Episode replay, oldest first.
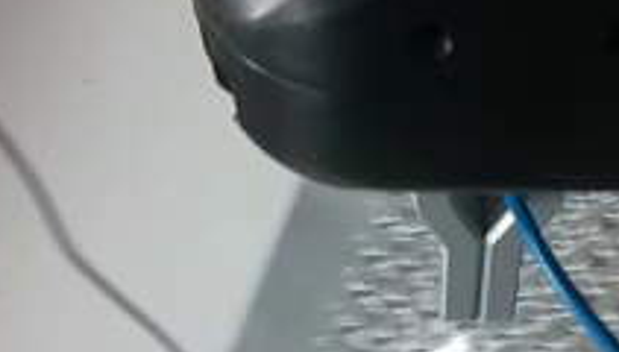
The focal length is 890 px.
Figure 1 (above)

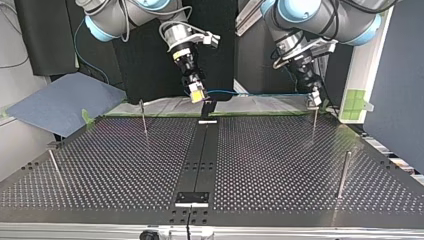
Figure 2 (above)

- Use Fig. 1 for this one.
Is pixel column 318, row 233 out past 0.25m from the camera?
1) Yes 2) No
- 1) Yes
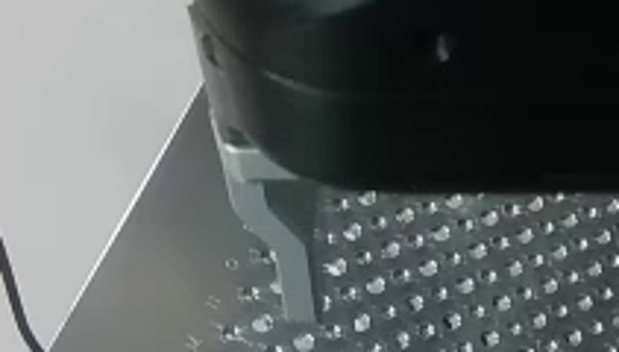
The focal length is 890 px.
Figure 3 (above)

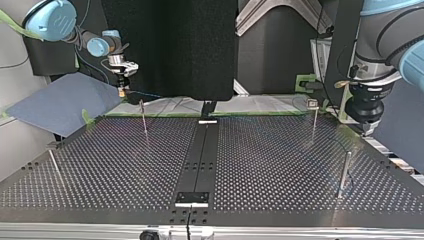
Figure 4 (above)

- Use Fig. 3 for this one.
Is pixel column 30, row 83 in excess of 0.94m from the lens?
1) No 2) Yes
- 1) No
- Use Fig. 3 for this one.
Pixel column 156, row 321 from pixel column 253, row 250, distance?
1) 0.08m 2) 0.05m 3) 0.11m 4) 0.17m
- 2) 0.05m
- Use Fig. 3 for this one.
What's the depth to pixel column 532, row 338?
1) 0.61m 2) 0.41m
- 2) 0.41m
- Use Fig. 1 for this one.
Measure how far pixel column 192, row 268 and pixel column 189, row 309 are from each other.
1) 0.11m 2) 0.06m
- 2) 0.06m
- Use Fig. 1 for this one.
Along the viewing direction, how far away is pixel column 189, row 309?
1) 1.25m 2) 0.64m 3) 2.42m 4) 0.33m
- 1) 1.25m
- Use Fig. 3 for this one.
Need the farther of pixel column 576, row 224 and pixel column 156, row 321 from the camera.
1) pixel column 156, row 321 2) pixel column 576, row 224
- 2) pixel column 576, row 224
